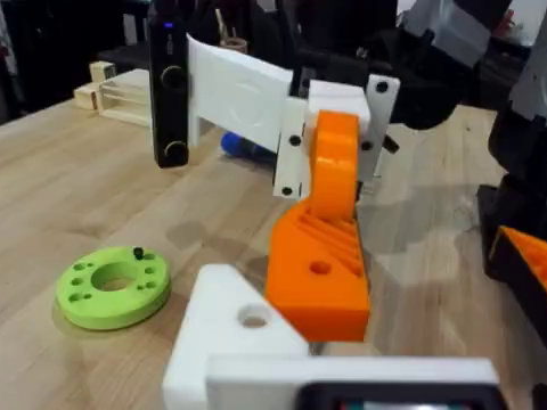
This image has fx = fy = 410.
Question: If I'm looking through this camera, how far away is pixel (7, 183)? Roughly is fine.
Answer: about 521 millimeters

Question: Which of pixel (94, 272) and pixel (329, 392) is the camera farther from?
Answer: pixel (94, 272)

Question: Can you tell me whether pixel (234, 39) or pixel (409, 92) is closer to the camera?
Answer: pixel (409, 92)

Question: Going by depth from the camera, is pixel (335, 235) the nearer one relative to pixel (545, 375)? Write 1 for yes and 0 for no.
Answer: 1

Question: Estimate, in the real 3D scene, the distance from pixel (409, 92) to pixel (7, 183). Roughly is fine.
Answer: about 474 millimeters

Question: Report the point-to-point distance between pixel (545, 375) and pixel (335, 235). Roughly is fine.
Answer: about 272 millimeters

